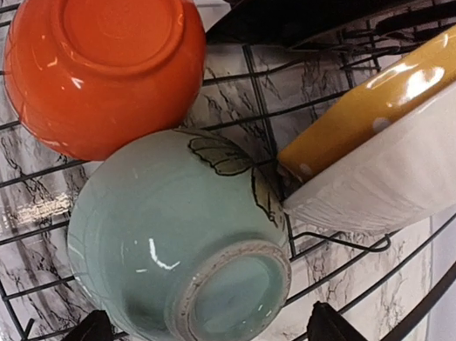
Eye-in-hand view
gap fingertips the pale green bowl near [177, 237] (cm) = 3
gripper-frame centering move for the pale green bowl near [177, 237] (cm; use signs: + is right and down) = [-1, -2]
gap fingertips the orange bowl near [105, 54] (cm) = 11
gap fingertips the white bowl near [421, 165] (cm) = 9
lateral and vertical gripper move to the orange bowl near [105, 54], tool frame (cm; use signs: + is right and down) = [-4, -8]
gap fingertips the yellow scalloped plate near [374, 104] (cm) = 9
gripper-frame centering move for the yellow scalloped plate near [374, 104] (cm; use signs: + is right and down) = [6, -7]
